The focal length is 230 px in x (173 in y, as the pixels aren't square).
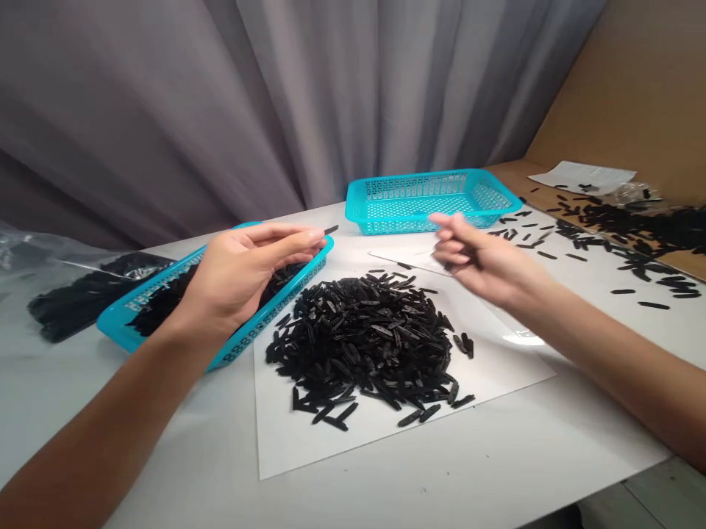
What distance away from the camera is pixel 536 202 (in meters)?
0.438

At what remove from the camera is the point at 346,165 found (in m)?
0.486

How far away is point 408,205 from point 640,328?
401 millimetres

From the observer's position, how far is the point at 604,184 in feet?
1.412

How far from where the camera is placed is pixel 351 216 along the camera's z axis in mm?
404

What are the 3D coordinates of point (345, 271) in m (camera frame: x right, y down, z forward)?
(-0.011, 0.015, 0.369)

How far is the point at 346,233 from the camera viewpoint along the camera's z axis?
1.457 feet

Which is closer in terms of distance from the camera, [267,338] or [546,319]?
[546,319]

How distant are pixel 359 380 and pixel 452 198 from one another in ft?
1.561

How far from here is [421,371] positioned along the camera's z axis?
0.231 m

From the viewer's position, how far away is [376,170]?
50.3cm

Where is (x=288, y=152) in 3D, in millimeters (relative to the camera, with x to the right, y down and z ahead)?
(-117, -273, 411)

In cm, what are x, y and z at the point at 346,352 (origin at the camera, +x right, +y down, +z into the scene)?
(-0.7, 11.9, 23.9)

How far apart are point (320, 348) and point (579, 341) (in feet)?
0.749

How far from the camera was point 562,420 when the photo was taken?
204 mm

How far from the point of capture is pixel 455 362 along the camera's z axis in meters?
0.248

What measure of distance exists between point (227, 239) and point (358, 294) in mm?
187

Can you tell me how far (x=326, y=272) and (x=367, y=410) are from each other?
0.230 m

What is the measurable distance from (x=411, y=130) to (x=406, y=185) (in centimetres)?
13.0
